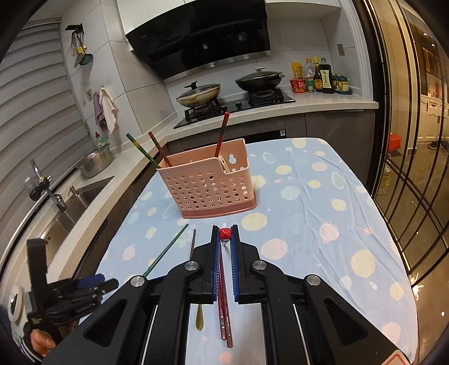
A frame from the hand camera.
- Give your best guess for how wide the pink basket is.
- About 7.0 inches across.
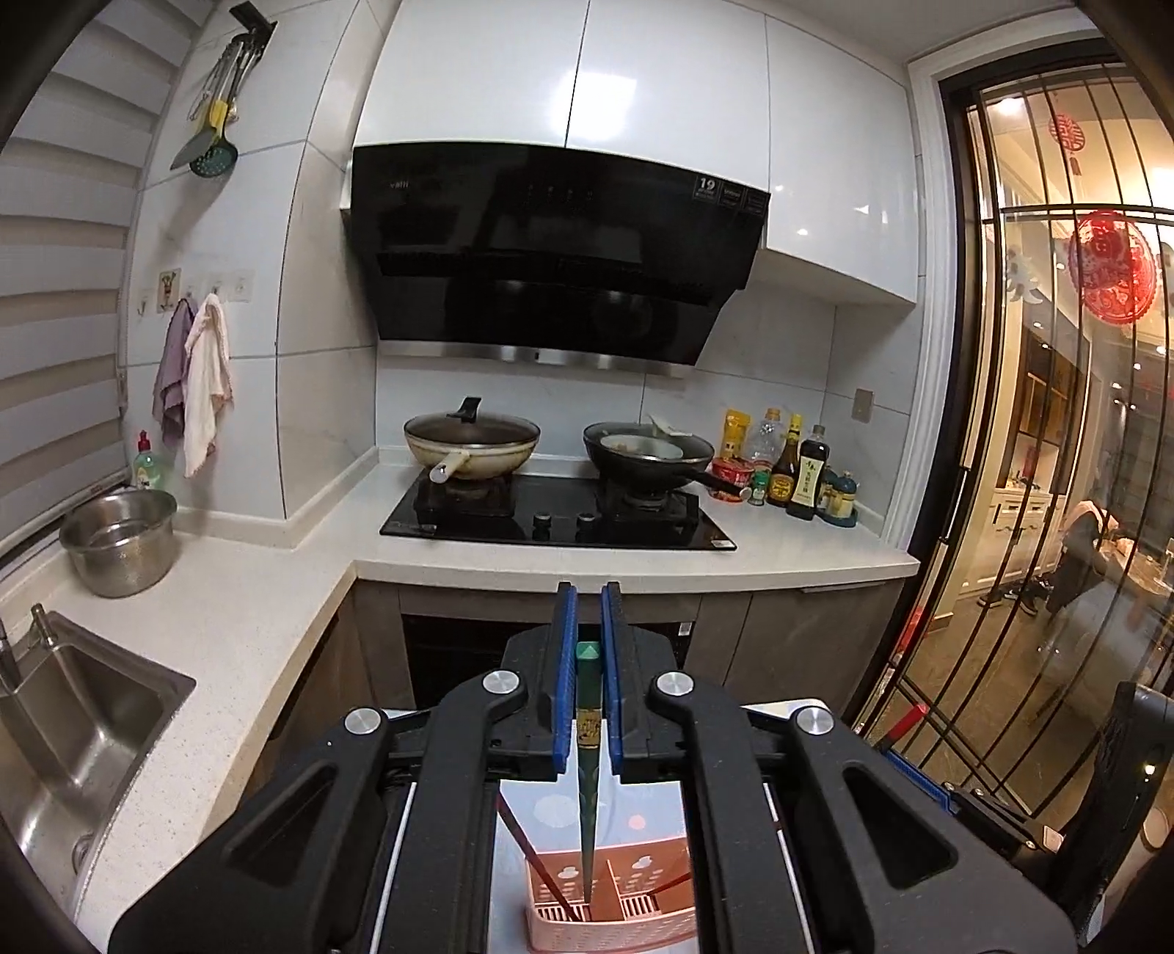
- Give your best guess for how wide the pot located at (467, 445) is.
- About 7.0 inches across.
